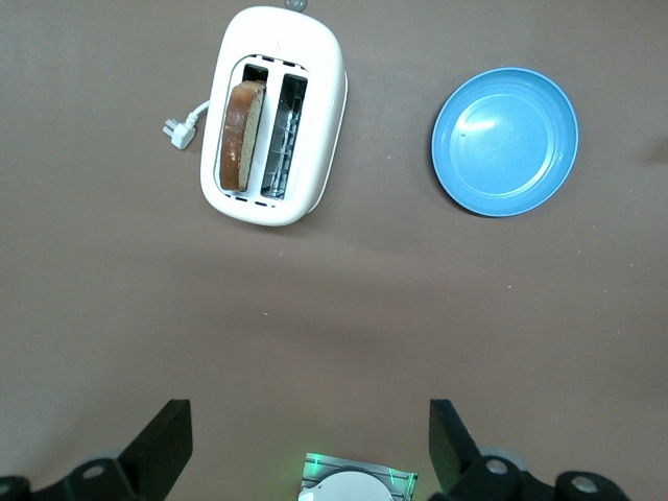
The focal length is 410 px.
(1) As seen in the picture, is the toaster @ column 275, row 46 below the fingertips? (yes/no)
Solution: No.
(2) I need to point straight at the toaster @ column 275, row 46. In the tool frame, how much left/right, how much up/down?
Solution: 2.1 inches to the left / 9.8 inches up.
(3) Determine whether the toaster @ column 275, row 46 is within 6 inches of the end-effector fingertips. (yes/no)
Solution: No.
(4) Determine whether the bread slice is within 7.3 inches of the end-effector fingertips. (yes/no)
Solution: No.
